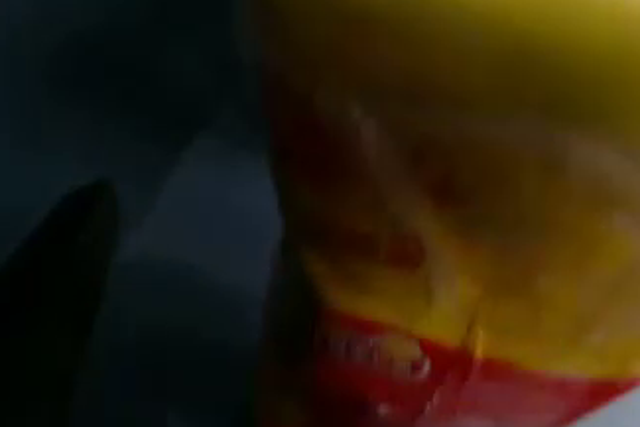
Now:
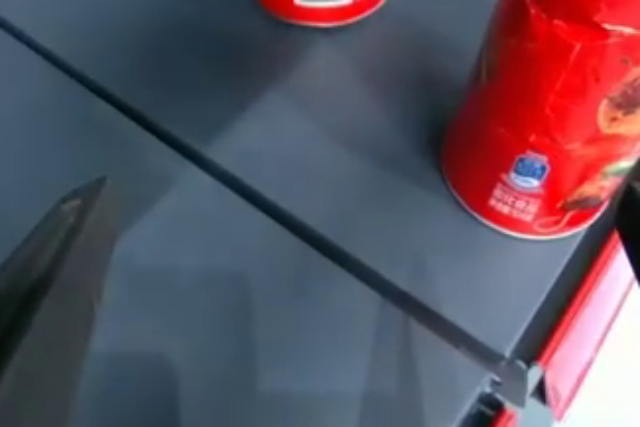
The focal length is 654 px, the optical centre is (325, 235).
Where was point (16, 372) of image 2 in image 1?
on the gripper
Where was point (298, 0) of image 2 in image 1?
hidden
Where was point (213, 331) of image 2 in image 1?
out of view
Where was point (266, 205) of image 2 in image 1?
out of view
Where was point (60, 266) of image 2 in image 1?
on the gripper
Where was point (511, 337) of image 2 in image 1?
out of view
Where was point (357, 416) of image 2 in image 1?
out of view
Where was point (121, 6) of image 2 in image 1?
out of view
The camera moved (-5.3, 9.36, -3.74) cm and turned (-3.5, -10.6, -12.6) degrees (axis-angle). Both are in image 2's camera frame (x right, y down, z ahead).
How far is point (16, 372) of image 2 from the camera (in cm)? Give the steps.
In image 1: it moves with the camera, so can't triangulate
Estimated depth ≈ 8.4 cm
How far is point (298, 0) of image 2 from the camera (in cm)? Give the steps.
In image 1: hidden, so can't triangulate
Estimated depth ≈ 27.2 cm
